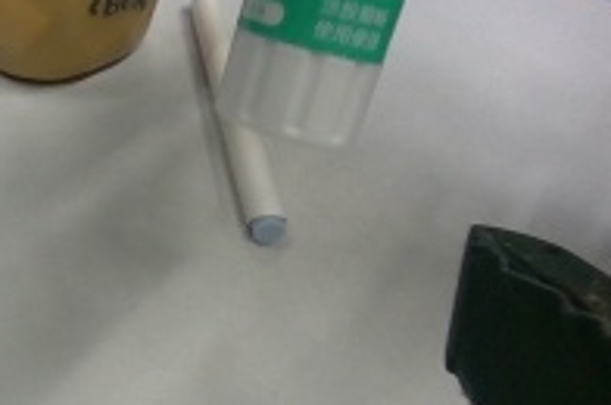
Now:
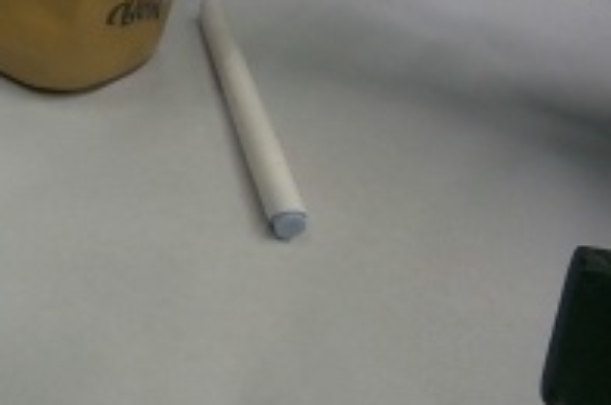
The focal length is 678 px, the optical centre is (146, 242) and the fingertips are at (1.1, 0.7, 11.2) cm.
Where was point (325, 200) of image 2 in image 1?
[305, 205]
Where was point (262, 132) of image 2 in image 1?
[245, 133]
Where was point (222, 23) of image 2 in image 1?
[214, 15]
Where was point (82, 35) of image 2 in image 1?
[63, 25]
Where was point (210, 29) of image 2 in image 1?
[201, 21]
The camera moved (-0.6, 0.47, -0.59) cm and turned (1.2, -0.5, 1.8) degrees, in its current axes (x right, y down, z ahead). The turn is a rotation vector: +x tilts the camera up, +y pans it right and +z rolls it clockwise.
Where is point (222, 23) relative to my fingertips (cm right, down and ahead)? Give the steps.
Same point in image 1: (214, 15)
Lens distortion: small, but the parallax is too slight for a reliable depth
Depth by eye: about 29.7 cm
Right of the camera = (x - centre x) * depth / focal length = (222 - 146) * 29.7 / 678 = 3.3 cm
Down from the camera = (y - centre y) * depth / focal length = (23 - 242) * 29.7 / 678 = -9.6 cm
Offset = (right, down, depth) - fingertips = (3.3, -9.6, 29.7) - (1.1, 0.7, 11.2) = (2.2, -10.3, 18.5) cm
Would the fingertips close on that exact spot? no
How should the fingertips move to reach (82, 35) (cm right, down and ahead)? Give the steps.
Same point in image 1: (63, 25)
Lens distortion: small
With the camera's turn undone = (63, 25) rotated by (-1.2, 0.5, -1.8) degrees = (63, 43)
Parallax in x = 63 - 82 = -19 px
Pixels from centre = 63 - 146 = -83 px
Depth = (focal length * move right - pixels from centre * move ahead) / parallax = (678 * (-0.6) - (-83) * (-0.59)) / (-19) = (-406.8 - 48.97) / (-19) = -455.77 / (-19) = 24.0 cm
Right of the camera = (x - centre x) * depth / focal length = (82 - 146) * 24.0 / 678 = -2.3 cm
Down from the camera = (y - centre y) * depth / focal length = (35 - 242) * 24.0 / 678 = -7.3 cm
Offset = (right, down, depth) - fingertips = (-2.3, -7.3, 24.0) - (1.1, 0.7, 11.2) = (-3.4, -8.0, 12.8) cm
Would the fingertips close on that exact spot? no
